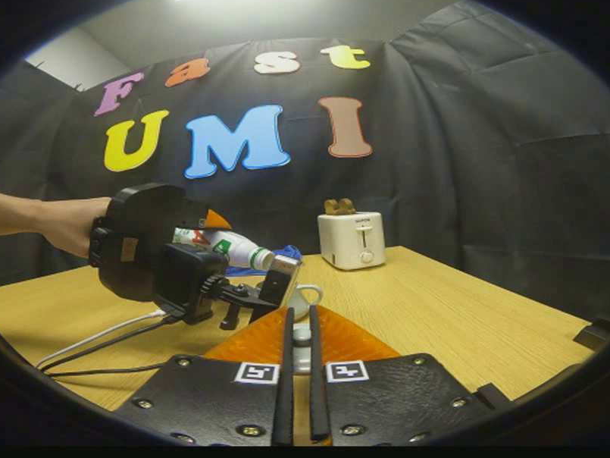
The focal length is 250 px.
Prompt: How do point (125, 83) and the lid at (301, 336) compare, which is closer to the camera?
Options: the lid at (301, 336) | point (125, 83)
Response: the lid at (301, 336)

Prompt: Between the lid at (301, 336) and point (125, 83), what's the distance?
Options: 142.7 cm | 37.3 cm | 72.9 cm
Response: 142.7 cm

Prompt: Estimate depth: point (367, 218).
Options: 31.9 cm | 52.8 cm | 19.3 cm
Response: 52.8 cm

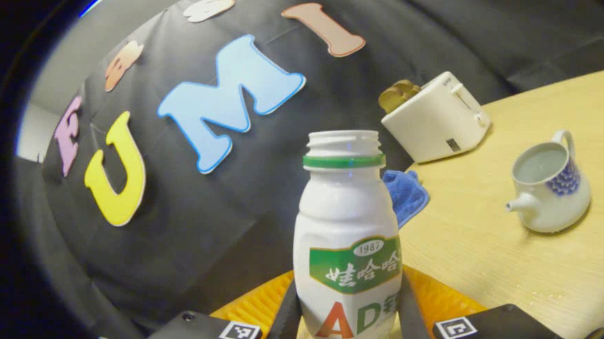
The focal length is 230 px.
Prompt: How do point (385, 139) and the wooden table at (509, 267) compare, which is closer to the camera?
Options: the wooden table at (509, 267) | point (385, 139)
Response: the wooden table at (509, 267)

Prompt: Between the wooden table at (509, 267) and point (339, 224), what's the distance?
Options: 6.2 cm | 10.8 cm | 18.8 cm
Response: 18.8 cm

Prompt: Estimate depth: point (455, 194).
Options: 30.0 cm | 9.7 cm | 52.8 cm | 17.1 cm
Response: 30.0 cm

